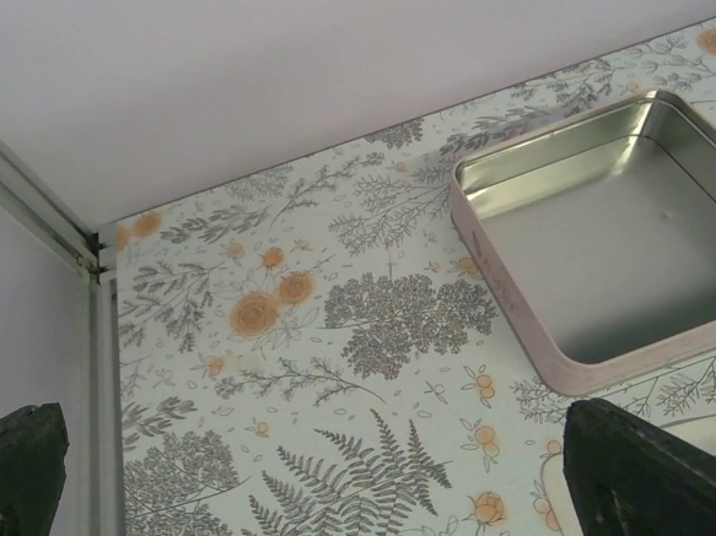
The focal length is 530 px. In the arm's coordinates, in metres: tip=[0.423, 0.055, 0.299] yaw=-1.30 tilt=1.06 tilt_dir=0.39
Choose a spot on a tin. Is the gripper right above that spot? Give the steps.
Tin: at (639, 229)
Spot straight below the gripper: below the image
Gap right in the image ≈ 0.197 m
Gap up in the image ≈ 0.214 m
Image right, in the arm's axes = (cos(yaw), sin(yaw)) = (cos(-1.30), sin(-1.30)) = (0.267, -0.964)
Image up, in the arm's axes = (-sin(yaw), cos(yaw)) = (0.964, 0.267)
Move = gap right × image right + gap up × image up = 0.197 × (0.267, -0.964) + 0.214 × (0.964, 0.267) = (0.259, -0.133) m
New position = tip + move = (0.423, 0.055) + (0.259, -0.133) = (0.682, -0.078) m
Length of the move = √(0.259² + (-0.133)²) = 0.291 m
Lined up (within 0.02 m)? 0.291 ≥ 0.02, so no
